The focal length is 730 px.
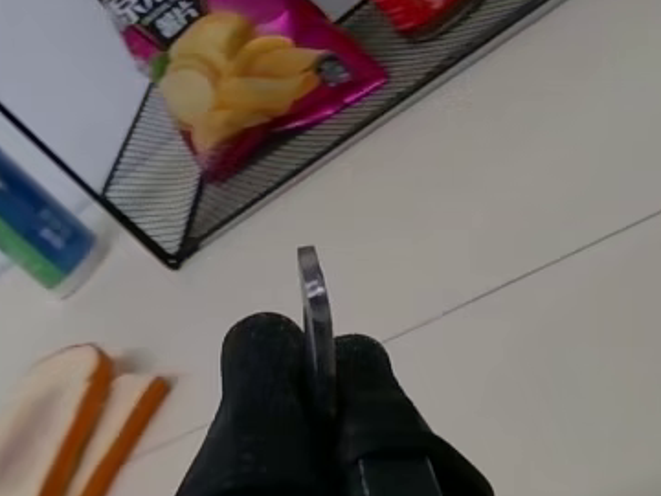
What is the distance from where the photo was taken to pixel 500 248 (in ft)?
0.878

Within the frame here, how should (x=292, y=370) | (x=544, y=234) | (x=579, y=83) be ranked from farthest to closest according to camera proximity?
(x=579, y=83)
(x=544, y=234)
(x=292, y=370)

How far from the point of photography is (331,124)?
1.449 ft

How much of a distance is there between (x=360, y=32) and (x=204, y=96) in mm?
136

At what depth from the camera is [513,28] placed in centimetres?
38.6

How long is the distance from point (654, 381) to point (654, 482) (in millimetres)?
29

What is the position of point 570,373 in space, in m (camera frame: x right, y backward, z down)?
(0.066, -0.208, 0.035)

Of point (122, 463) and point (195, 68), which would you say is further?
point (195, 68)

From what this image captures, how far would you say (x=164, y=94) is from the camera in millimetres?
454

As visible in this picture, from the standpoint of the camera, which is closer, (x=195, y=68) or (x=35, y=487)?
(x=35, y=487)

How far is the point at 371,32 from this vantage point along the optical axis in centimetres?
51.3

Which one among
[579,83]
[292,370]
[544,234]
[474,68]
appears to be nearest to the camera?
[292,370]

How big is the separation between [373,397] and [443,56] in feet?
1.152

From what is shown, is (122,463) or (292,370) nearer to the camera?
(292,370)

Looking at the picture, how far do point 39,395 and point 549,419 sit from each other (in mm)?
290

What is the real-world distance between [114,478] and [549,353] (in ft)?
0.698

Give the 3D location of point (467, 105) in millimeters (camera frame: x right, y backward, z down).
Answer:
(63, -362, -66)

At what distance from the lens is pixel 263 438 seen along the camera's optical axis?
2.75 inches

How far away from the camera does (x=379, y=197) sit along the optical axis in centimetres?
35.3

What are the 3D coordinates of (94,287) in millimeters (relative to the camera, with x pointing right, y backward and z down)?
(-181, -539, 30)

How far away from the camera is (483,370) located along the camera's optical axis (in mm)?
230

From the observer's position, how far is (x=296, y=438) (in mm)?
71
